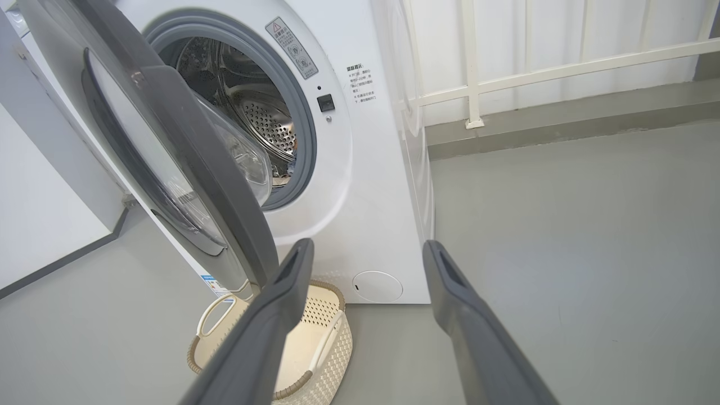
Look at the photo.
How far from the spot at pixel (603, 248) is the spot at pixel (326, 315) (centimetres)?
That's roughly 60.3 cm.

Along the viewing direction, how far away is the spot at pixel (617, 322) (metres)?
Close to 0.441 m.

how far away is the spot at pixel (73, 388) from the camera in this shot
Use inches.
I'd estimate 25.6 in.

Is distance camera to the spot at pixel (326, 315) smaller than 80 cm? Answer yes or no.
Yes.

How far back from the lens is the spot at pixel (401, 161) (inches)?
15.4 in, roughly.

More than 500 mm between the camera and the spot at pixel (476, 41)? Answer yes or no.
Yes.

